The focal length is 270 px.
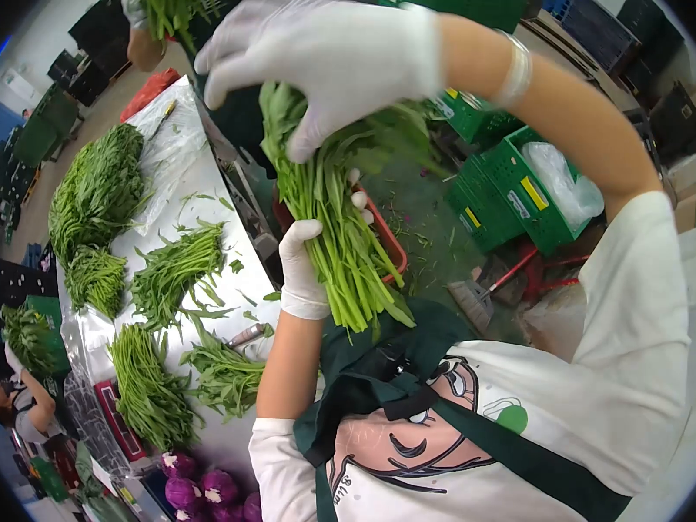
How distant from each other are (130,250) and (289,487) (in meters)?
0.863

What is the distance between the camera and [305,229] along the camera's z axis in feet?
0.800

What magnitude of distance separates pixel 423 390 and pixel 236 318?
0.509 m

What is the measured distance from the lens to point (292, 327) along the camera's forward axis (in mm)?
302

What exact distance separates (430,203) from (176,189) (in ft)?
4.128

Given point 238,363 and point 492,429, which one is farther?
point 238,363

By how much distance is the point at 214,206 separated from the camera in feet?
2.169

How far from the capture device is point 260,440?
28.0cm

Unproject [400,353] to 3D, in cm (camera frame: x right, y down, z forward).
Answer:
(5.8, 10.3, 28.2)

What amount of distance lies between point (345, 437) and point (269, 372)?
0.132 meters

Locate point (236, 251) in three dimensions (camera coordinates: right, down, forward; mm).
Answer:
(-278, -25, 630)

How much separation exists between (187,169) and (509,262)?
1.650 meters

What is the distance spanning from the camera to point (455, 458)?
162mm

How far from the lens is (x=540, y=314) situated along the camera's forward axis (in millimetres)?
1042

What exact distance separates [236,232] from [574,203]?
99.8 cm

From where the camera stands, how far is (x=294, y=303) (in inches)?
11.68

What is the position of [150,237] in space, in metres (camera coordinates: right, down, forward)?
(-0.614, -0.076, 0.663)

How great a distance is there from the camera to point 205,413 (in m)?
0.566

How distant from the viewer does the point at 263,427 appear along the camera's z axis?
0.977ft
